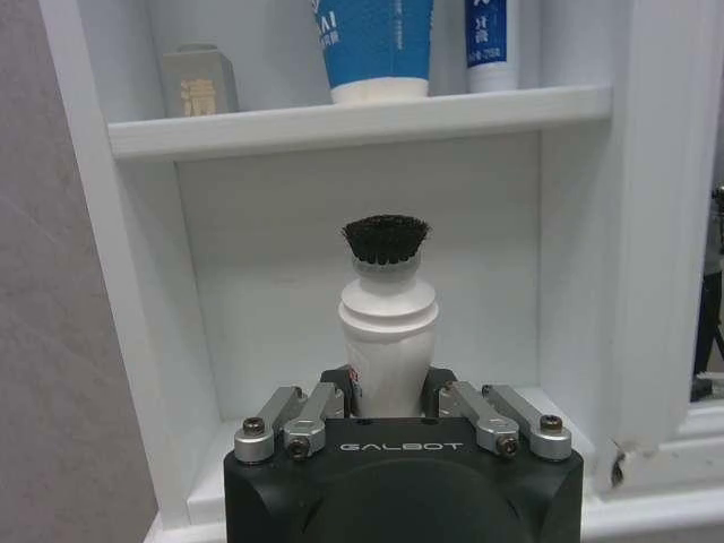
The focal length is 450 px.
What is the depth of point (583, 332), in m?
0.290
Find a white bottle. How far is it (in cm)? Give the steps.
Pixel: (491, 19)
Endpoints: (467, 46), (518, 46)
Size in pixels = 518 - 467 = 51 px
Real size: about 3.2 cm
Distance = focal length * real size / size in pixels = 450 * 3.2 / 51 = 28.2 cm
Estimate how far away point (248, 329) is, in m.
0.351
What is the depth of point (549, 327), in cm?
34.4
